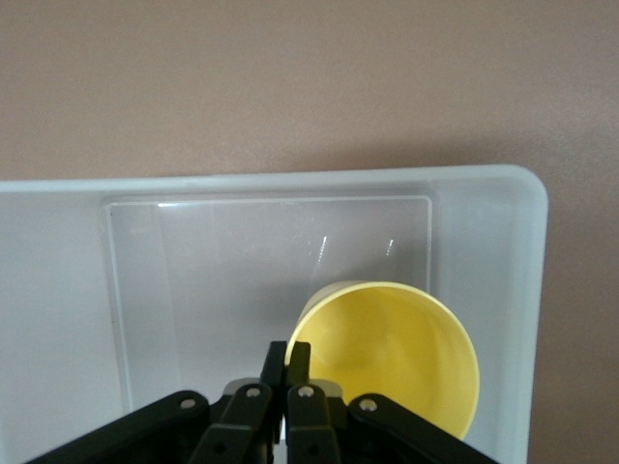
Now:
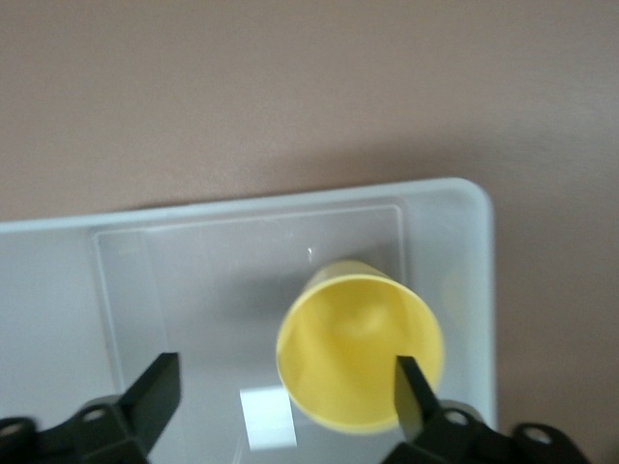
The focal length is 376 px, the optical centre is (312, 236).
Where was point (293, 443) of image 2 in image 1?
hidden
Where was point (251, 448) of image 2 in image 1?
hidden
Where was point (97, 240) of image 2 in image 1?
[109, 211]
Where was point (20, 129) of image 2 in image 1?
[37, 88]
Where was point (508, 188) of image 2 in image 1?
[552, 187]
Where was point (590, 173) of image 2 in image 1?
out of view
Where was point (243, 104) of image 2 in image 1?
[272, 77]
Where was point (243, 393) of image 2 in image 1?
hidden
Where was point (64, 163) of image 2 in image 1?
[80, 128]
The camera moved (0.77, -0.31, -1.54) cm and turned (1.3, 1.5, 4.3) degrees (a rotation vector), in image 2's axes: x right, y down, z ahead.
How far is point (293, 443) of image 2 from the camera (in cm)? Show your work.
In image 1: hidden, so can't triangulate
Depth: about 27.3 cm
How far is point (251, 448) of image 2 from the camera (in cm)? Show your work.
In image 1: hidden, so can't triangulate
Depth: about 27.5 cm
